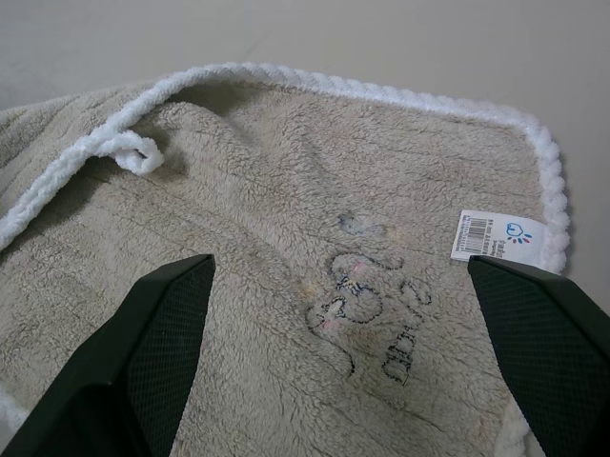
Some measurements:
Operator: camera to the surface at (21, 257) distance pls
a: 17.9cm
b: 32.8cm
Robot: a
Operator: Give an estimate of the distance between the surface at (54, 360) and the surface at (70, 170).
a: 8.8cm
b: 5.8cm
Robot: a
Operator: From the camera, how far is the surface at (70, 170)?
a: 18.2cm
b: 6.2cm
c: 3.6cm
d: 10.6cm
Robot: a
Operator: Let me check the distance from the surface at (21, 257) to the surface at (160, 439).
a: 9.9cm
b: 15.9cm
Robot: b
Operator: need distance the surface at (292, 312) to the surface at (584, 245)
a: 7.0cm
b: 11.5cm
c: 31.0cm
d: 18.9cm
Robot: b
